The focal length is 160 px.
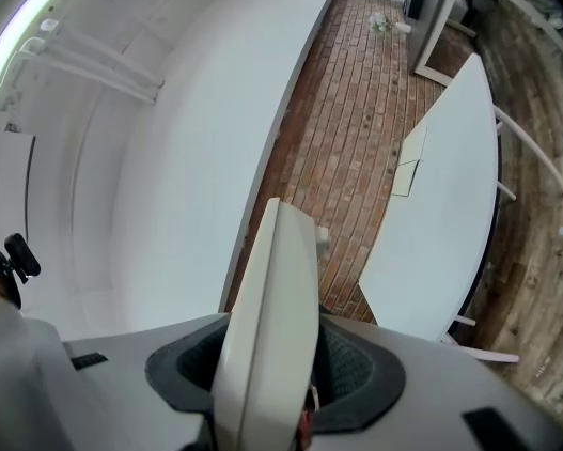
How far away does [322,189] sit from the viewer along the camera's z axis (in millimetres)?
849

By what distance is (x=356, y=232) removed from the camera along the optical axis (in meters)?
0.800

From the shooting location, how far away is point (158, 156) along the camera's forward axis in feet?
3.394

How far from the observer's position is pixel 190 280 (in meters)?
0.934

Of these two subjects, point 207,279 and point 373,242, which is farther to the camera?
point 207,279

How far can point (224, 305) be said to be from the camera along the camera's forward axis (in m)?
0.969

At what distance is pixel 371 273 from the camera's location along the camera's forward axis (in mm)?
674

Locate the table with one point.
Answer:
(442,218)

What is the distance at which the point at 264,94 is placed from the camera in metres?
0.779

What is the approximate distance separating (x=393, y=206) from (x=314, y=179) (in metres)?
0.420

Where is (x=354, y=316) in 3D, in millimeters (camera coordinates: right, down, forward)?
(419, 512, 796)

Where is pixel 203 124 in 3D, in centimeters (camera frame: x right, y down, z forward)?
(-49.7, -66.6, 89.7)

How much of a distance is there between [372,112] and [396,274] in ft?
2.826

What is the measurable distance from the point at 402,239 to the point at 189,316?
1.325 metres

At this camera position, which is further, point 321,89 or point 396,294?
point 321,89

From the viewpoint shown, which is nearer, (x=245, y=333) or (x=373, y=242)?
(x=245, y=333)

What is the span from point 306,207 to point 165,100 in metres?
1.554

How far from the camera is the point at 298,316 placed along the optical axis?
3.31 inches
